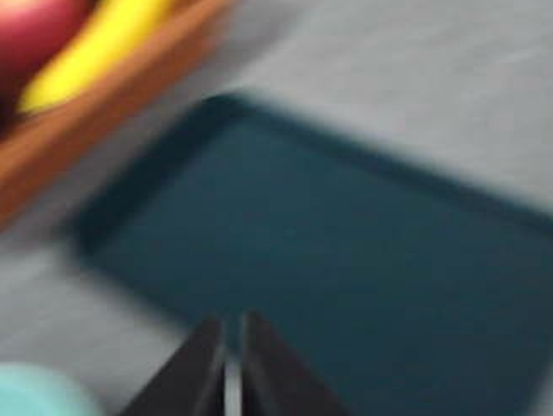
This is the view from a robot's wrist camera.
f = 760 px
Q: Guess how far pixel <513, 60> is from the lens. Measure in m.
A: Pixel <513, 60> sits about 0.537 m away.
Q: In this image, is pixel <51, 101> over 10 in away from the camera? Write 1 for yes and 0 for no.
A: 1
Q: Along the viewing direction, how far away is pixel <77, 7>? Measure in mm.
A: Its depth is about 514 mm.
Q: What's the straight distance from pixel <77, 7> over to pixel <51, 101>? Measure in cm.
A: Straight line: 9.4 cm.
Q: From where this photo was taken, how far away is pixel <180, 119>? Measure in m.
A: It's 0.505 m away.
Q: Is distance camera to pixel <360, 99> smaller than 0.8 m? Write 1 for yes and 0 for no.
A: 1
